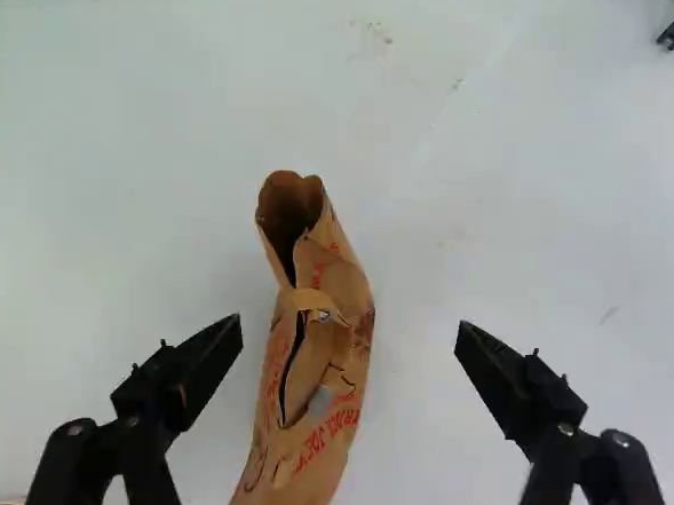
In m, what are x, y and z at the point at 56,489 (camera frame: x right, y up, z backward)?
(-0.086, -0.072, -0.078)

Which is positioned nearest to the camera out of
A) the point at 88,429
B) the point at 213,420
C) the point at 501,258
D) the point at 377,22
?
the point at 88,429

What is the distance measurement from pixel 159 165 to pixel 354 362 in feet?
2.172

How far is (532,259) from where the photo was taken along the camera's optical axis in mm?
585

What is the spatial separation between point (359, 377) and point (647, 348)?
0.623m

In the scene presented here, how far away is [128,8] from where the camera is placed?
88.0cm

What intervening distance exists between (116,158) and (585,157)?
1177mm

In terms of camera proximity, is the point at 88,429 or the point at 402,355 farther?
the point at 402,355

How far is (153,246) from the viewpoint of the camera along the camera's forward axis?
0.627 meters

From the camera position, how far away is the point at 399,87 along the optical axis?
2.428 feet

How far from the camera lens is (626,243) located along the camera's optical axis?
589 mm

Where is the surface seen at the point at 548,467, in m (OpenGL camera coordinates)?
(0.071, -0.073, -0.084)

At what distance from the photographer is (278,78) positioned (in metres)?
0.763

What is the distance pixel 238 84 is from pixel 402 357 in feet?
2.649

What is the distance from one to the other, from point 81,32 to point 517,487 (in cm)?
162.4

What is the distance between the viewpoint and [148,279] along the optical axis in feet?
1.981

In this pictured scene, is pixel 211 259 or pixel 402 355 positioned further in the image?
pixel 211 259

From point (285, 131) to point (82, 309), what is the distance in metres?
0.609

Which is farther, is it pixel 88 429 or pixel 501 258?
pixel 501 258

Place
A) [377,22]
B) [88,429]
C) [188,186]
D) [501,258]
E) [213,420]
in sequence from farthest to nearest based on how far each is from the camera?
1. [377,22]
2. [188,186]
3. [501,258]
4. [213,420]
5. [88,429]

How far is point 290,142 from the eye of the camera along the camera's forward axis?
2.288 ft

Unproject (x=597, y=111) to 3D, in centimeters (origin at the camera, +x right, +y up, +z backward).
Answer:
(70.1, 37.9, -70.0)

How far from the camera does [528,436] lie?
106 mm
